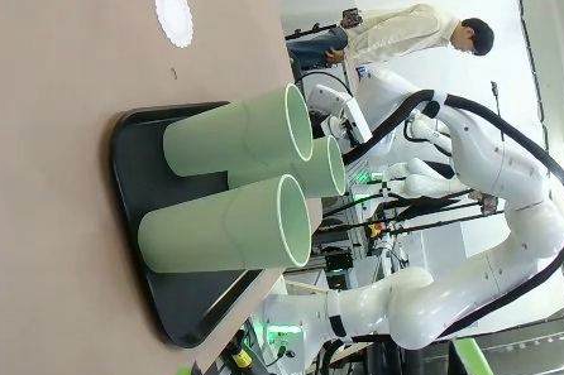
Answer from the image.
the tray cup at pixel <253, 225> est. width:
7.0 centimetres
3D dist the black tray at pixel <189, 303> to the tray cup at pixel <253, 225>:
17.8 centimetres
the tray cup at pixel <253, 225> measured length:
16.8 centimetres
